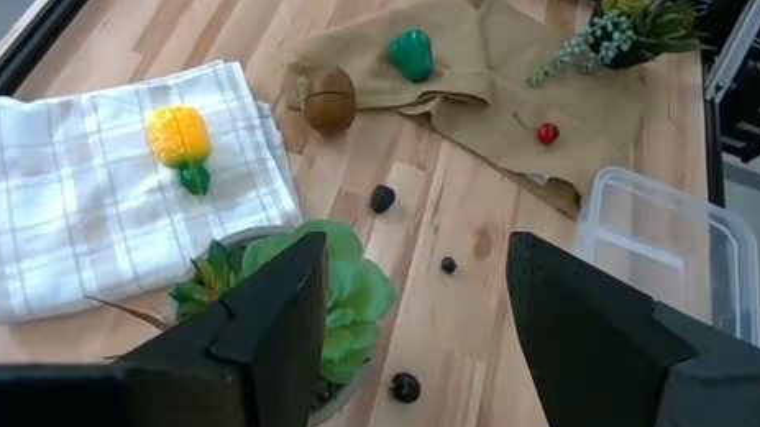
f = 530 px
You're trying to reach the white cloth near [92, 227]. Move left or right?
left
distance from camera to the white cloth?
Looks like 43.6 centimeters.
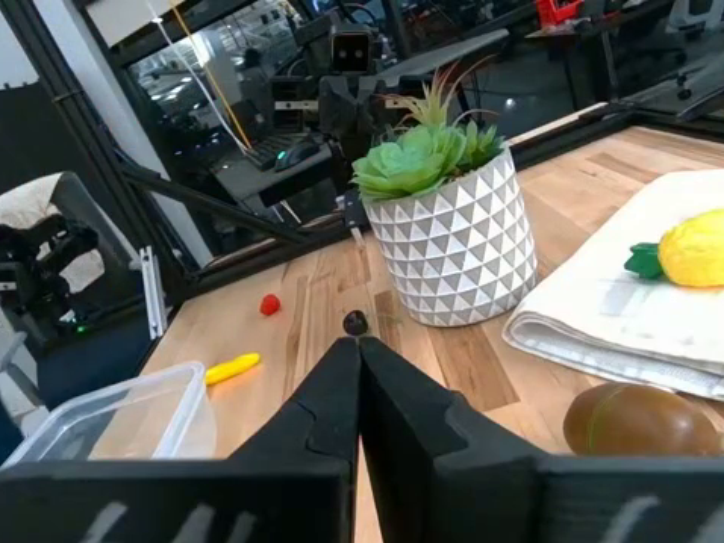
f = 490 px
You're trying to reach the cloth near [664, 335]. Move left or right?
right
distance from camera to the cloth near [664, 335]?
Looks like 29.7 centimeters.
